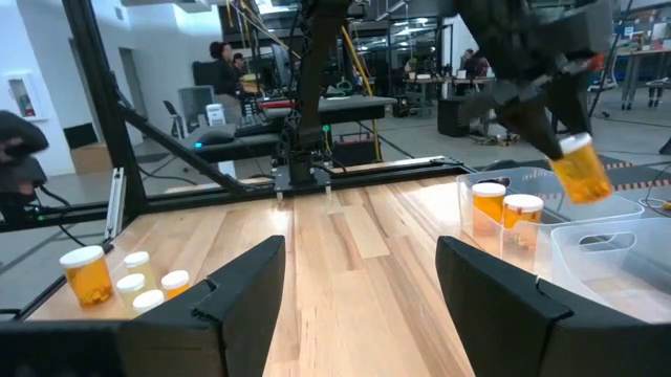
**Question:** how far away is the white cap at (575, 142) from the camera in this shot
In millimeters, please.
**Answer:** 362 mm

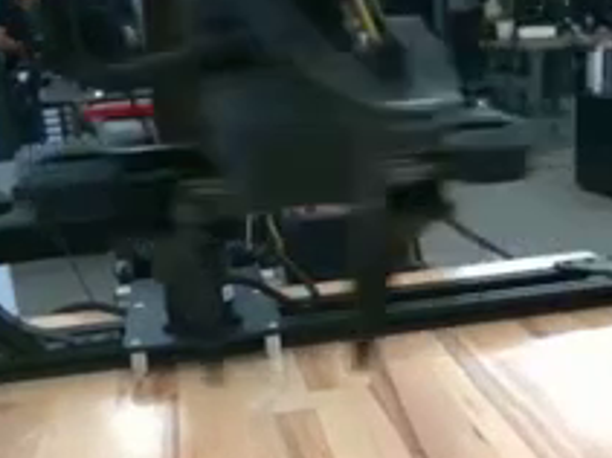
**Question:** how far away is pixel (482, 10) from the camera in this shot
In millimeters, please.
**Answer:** 4832 mm

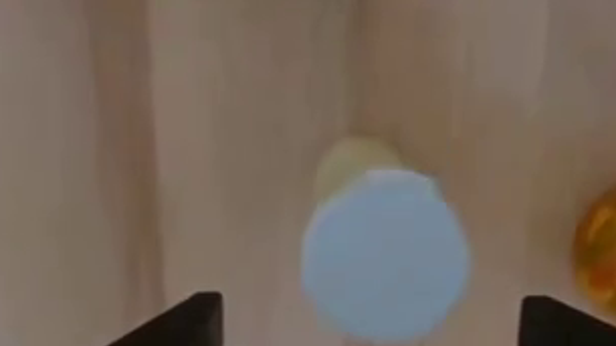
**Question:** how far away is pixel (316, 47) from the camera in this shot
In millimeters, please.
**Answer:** 155 mm

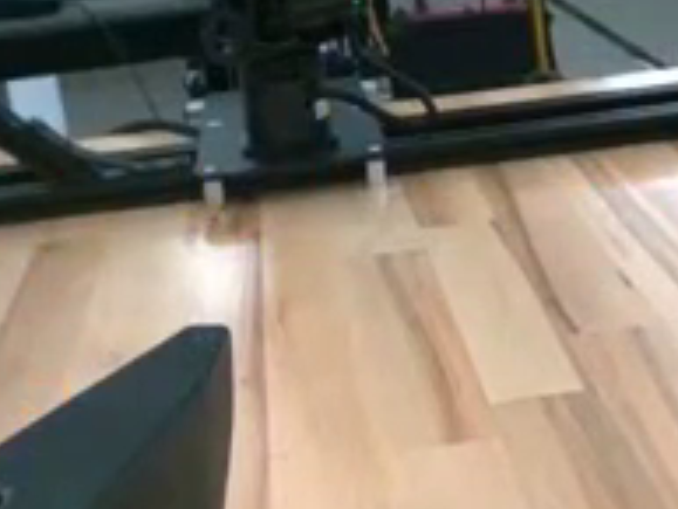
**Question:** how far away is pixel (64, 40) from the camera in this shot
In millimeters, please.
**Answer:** 1104 mm

